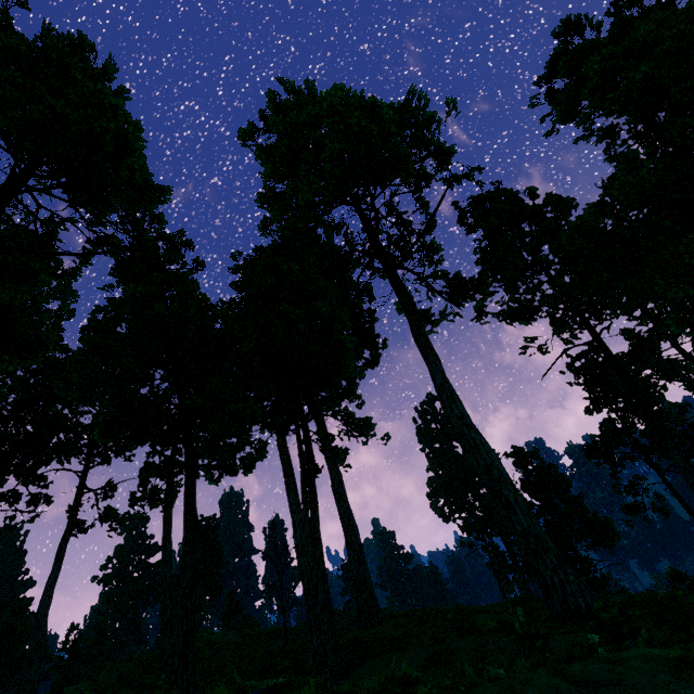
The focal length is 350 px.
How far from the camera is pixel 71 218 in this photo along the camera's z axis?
17.3m

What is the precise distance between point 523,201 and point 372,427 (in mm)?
26171

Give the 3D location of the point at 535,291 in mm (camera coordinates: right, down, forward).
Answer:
(15088, -4479, 27828)

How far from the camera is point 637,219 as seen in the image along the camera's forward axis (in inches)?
834

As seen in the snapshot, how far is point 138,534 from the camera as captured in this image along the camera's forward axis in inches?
2958

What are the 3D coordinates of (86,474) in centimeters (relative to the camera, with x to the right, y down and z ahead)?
(-2163, 1057, 2878)

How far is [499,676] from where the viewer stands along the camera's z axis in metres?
5.10

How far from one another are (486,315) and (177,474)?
2699cm

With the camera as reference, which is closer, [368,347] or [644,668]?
[644,668]

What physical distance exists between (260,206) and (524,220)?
22.4 meters

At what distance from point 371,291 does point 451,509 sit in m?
43.1

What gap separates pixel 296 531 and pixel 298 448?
20.6 m

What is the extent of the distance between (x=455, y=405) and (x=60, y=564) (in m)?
29.6

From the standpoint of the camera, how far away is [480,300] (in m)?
22.5

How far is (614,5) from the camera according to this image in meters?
25.8

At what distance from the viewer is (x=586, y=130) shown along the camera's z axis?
24734 mm

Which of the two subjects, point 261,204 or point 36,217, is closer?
point 36,217

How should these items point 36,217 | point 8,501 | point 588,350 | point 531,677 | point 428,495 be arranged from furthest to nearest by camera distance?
point 428,495, point 588,350, point 8,501, point 36,217, point 531,677

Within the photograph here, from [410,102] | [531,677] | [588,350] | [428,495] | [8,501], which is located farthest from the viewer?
[428,495]

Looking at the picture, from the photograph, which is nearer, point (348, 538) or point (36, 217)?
point (36, 217)

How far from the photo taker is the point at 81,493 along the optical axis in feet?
91.7

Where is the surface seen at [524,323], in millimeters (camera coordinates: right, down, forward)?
(13300, -1749, 26031)

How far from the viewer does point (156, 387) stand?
1883 cm
